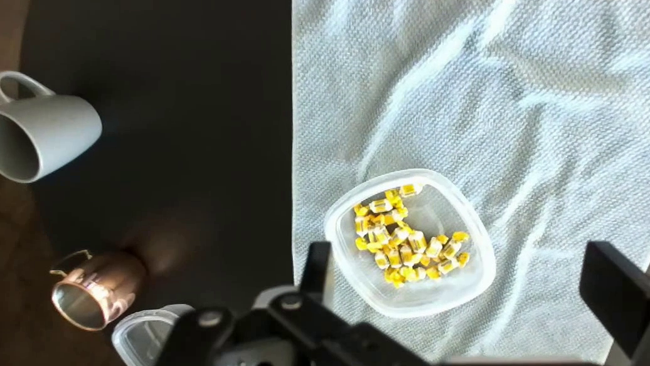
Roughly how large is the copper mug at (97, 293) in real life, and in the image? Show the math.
True size ≈ 11.1 cm
Opposite edges: (97, 331), (99, 254)
Size in pixels = √((99 - 97)² + (331 - 254)²) = 77 px
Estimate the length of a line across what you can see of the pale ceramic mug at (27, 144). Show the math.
True size ≈ 12.0 cm
Opposite edges: (12, 180), (51, 90)
Size in pixels = √((51 - 12)² + (180 - 90)²) = 98 px
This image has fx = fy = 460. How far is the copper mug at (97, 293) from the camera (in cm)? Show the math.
Depth = focal length × true size / size in pixels = 460 × 11.1 / 77 = 66.3 cm
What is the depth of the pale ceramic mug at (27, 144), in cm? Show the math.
Depth = focal length × true size / size in pixels = 460 × 12.0 / 98 = 56.3 cm
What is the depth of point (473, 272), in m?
0.540
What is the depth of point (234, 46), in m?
0.506
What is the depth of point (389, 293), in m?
0.579
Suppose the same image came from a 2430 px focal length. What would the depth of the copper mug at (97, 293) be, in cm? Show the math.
Depth = focal length × true size / size in pixels = 2430 × 11.1 / 77 = 350.3 cm
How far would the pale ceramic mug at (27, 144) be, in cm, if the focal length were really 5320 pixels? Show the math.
Depth = focal length × true size / size in pixels = 5320 × 12.0 / 98 = 651.4 cm
